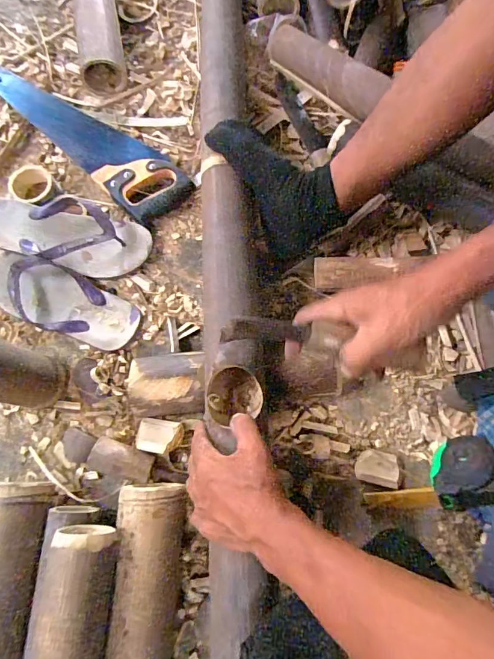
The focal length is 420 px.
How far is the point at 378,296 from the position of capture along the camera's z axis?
1.159 feet

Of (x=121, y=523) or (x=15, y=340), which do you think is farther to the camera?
(x=15, y=340)

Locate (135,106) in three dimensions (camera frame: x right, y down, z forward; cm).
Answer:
(-19.8, -39.7, 72.6)

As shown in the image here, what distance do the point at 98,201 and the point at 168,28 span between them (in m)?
0.392

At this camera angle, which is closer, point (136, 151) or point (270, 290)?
point (270, 290)

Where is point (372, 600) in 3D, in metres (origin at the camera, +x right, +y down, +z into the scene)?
(0.086, 0.183, 0.294)

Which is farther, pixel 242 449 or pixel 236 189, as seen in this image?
pixel 236 189

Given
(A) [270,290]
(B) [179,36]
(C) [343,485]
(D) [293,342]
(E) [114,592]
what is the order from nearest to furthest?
(D) [293,342] → (E) [114,592] → (C) [343,485] → (A) [270,290] → (B) [179,36]

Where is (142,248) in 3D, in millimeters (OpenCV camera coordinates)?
(-160, -126, 641)

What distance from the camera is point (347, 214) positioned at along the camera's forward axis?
614 mm

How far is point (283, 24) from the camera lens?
663 mm

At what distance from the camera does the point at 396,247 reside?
25.20 inches

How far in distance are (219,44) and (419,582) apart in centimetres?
77.8

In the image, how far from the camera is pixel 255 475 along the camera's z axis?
41.0 centimetres

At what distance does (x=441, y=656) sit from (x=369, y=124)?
518mm

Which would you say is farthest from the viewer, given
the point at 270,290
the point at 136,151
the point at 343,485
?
the point at 136,151

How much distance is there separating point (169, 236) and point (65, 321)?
0.199 metres

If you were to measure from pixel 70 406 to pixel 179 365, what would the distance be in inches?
6.71

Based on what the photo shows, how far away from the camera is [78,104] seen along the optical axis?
724 millimetres

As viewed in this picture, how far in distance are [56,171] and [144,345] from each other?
349 millimetres

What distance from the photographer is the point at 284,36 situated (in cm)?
65.5

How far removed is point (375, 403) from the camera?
1.908ft

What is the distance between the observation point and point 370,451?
0.557m
